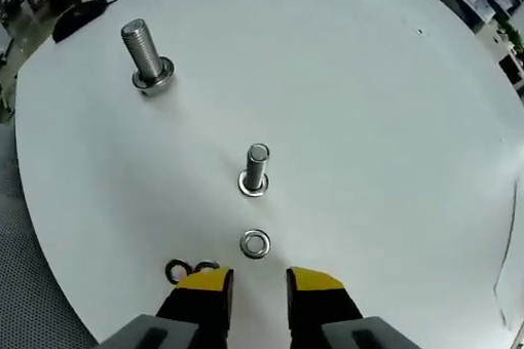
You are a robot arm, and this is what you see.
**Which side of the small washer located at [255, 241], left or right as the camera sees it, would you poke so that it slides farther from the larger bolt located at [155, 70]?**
Left

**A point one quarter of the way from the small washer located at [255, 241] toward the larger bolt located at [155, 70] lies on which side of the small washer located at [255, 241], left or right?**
Left

